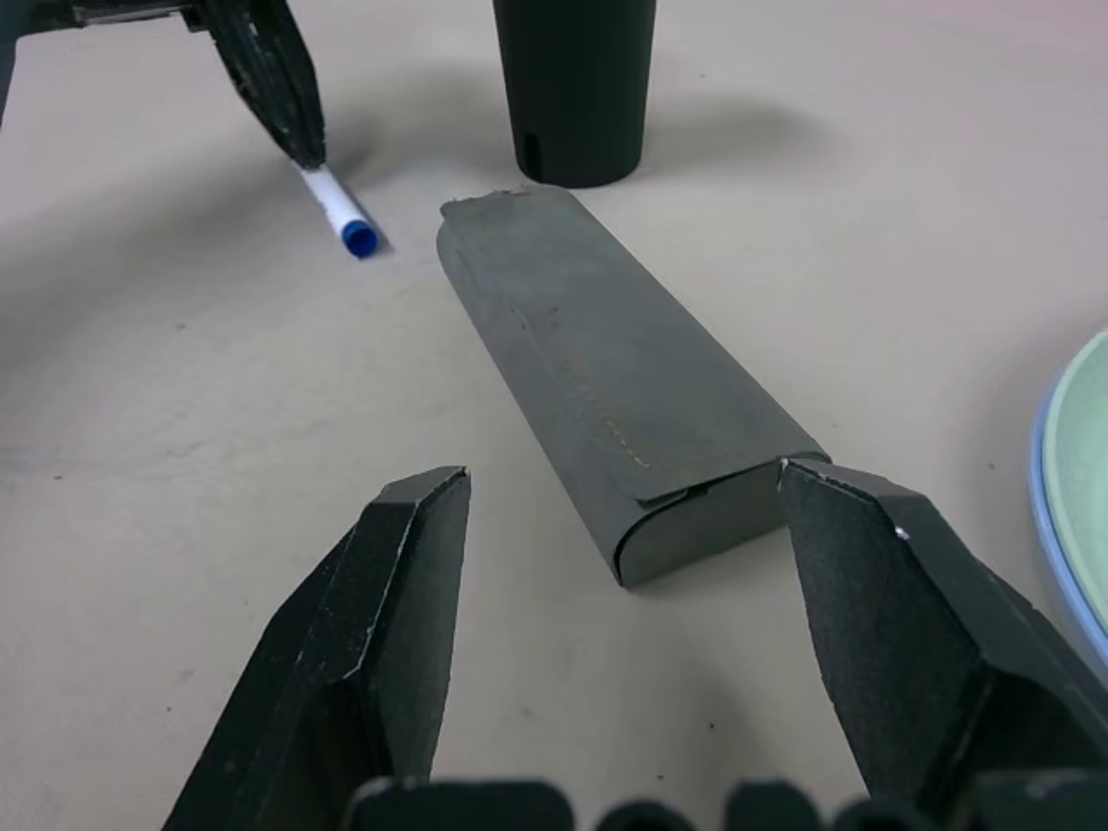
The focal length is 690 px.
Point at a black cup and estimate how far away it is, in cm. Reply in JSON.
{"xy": [575, 56], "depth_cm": 25.3}
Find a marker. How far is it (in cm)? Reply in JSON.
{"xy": [348, 220], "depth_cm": 26.1}
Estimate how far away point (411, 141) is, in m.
0.334
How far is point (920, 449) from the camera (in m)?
0.177
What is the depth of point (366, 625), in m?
0.065
